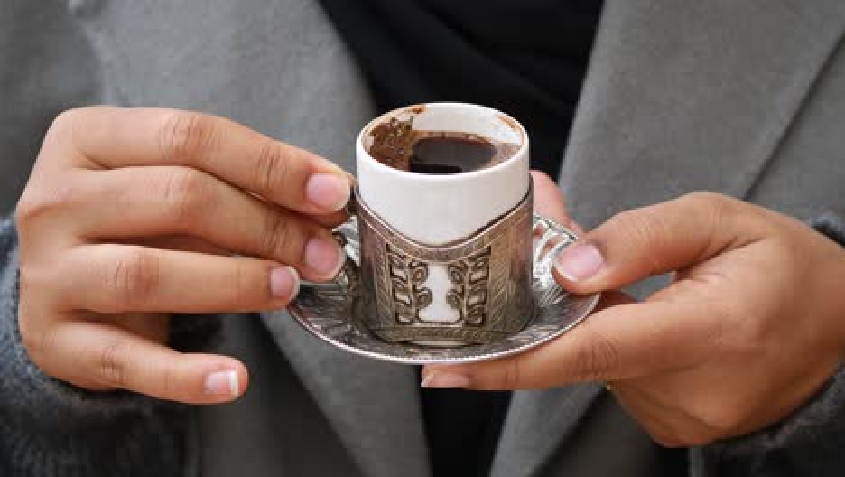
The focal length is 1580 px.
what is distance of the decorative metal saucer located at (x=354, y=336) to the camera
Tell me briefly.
0.553 meters or so.
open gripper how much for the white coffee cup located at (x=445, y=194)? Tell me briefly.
roughly 0.055 meters
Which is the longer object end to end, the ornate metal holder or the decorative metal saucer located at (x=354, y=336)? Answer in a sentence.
bigger is the decorative metal saucer
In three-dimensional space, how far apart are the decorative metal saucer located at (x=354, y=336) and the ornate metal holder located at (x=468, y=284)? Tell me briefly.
Approximately 0.044 meters.
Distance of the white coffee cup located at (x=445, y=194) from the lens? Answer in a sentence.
The depth is 0.536 meters.
